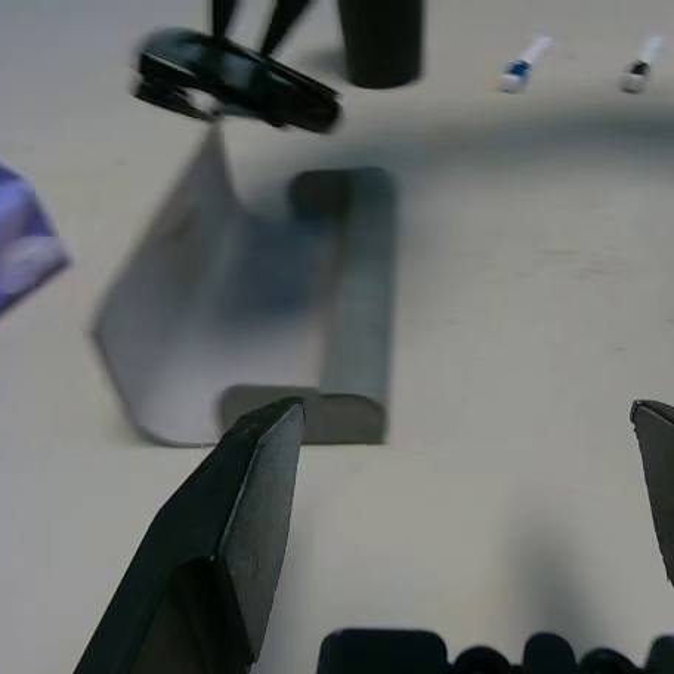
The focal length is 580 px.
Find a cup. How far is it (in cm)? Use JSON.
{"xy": [380, 37], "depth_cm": 40.1}
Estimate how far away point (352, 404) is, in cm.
18.7
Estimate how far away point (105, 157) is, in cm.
36.3
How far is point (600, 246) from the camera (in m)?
0.27
